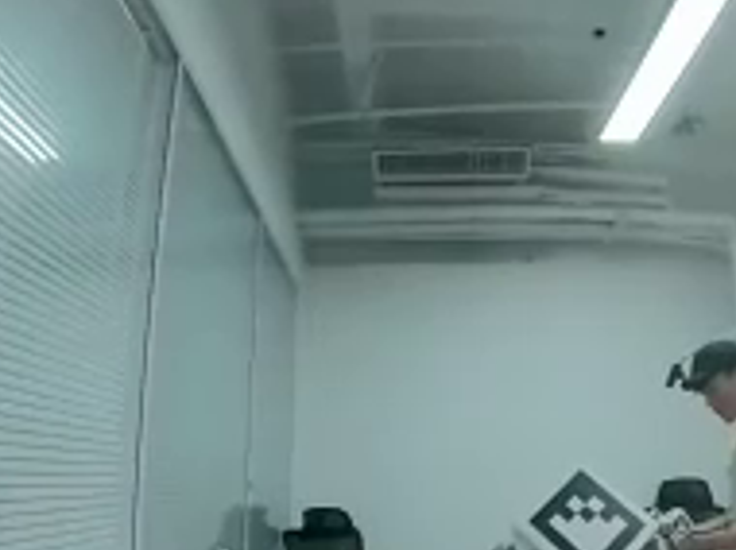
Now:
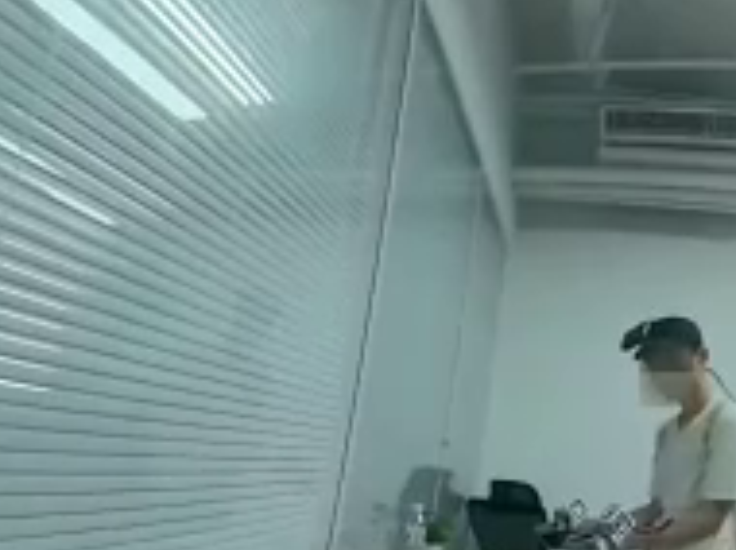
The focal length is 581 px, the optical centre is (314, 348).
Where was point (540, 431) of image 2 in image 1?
[336, 456]
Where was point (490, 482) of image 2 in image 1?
[303, 511]
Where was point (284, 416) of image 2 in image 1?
[61, 485]
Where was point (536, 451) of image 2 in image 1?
[342, 474]
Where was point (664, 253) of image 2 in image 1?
[443, 279]
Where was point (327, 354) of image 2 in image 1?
[101, 418]
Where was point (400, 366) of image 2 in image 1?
[185, 416]
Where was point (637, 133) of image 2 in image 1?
[409, 172]
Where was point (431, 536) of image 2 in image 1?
out of view
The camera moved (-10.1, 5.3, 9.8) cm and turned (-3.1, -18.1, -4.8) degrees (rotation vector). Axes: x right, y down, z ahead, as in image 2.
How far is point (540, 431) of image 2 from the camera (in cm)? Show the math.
Same point in image 1: (336, 456)
Lens distortion: too large to triangulate
Depth by eye ≈ 357.8 cm
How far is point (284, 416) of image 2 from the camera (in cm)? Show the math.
Same point in image 1: (61, 485)
Lens distortion: too large to triangulate
Depth by eye ≈ 113.2 cm
